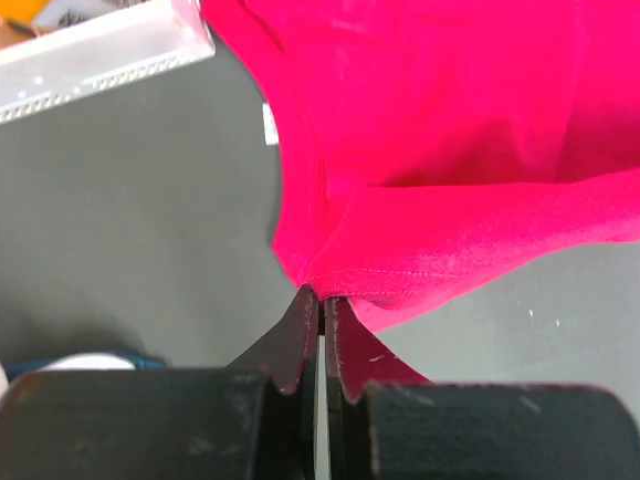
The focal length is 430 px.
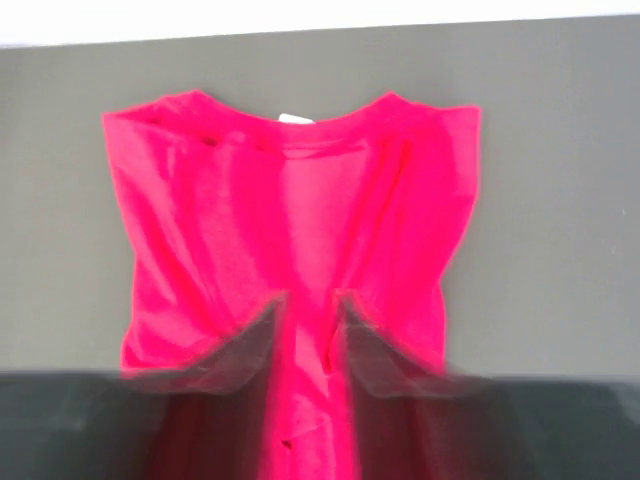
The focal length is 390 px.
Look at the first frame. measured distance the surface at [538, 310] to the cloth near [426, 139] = 14.6cm
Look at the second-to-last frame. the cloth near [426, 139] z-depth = 26.8cm
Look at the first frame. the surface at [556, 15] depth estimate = 25.3cm
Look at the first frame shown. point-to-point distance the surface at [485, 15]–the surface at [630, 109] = 11.0cm
